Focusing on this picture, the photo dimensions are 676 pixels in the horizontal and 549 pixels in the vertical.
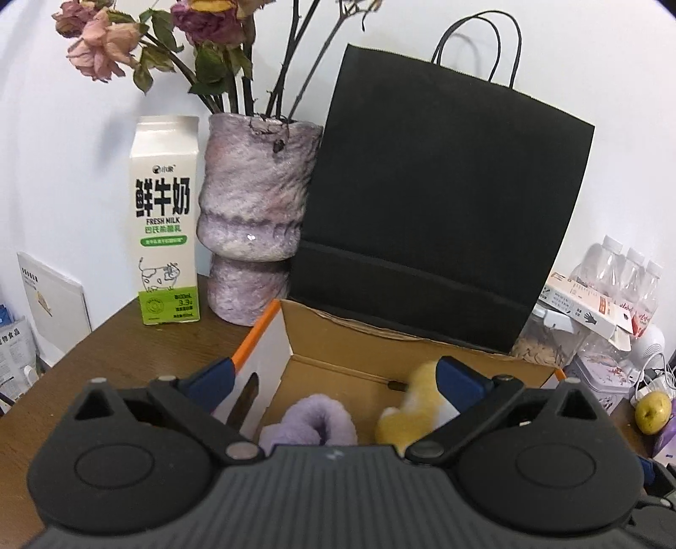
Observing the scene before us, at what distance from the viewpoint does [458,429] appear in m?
0.066

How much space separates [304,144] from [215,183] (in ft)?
0.315

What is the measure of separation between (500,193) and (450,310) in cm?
12.7

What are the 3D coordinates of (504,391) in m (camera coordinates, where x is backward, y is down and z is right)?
(-0.083, 0.034, 0.052)

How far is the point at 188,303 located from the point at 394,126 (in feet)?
0.952

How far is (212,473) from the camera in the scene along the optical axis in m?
0.050

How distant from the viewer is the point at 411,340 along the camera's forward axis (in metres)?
0.299

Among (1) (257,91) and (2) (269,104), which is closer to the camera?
(2) (269,104)

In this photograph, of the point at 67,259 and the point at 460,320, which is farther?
the point at 67,259

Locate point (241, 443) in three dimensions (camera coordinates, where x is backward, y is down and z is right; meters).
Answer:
(-0.062, 0.036, -0.021)

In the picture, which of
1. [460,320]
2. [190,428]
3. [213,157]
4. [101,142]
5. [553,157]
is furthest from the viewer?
[101,142]

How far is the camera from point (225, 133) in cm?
26.2

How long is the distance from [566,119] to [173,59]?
376 mm

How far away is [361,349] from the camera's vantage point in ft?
1.033

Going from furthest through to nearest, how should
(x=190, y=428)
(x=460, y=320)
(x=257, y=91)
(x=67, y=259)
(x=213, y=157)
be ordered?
(x=67, y=259) → (x=257, y=91) → (x=460, y=320) → (x=213, y=157) → (x=190, y=428)

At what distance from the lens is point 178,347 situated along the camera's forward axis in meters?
0.309

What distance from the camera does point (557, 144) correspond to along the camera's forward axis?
21.4 centimetres

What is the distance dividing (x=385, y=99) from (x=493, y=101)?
9.8cm

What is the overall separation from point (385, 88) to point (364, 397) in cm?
29.5

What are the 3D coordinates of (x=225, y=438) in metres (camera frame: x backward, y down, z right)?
(-0.063, 0.036, -0.025)

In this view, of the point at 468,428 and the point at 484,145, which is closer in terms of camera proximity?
the point at 468,428

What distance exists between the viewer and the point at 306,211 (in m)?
0.297

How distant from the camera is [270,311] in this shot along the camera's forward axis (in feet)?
0.924
